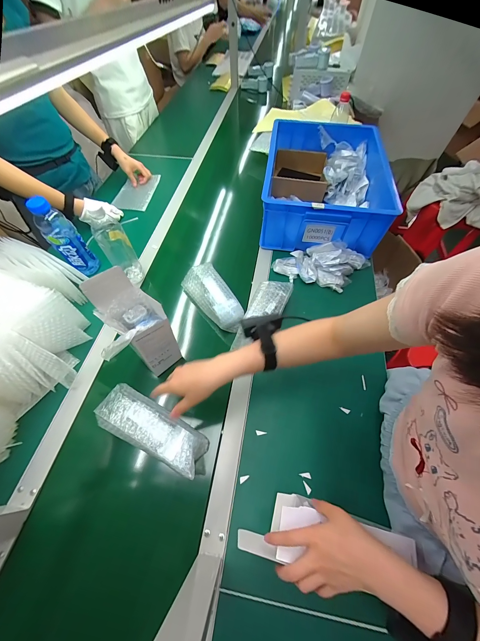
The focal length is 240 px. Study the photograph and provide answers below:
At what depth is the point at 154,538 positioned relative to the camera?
75.3cm

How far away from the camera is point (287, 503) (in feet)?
1.382

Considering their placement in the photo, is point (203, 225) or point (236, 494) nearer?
point (236, 494)

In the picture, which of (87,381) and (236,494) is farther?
(87,381)

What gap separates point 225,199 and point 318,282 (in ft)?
3.815

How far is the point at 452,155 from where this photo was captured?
1704 millimetres

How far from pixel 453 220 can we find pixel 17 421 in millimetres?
1682

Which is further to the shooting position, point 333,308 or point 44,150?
point 44,150

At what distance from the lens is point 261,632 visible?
1.154 ft

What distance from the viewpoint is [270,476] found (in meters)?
0.446

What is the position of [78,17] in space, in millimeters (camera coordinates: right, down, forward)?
(-548, -1026, 829)

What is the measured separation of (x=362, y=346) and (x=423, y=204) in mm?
1227

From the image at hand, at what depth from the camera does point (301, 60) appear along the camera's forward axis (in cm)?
103.6

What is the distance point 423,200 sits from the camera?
1.148m

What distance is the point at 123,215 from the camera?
825 millimetres

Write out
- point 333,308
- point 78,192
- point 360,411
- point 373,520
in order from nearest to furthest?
point 373,520, point 360,411, point 333,308, point 78,192

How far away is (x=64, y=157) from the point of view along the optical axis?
28.68 inches

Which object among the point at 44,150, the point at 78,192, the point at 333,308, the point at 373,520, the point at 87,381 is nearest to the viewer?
the point at 373,520

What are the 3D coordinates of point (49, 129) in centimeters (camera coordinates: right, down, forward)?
(-52.6, -52.7, 67.8)

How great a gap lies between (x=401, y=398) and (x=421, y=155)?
1.692 meters

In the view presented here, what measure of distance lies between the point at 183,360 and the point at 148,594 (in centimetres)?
65.4

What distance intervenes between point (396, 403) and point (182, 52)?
2.183 meters

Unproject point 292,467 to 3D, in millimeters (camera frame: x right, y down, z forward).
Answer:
(100, 276, 452)
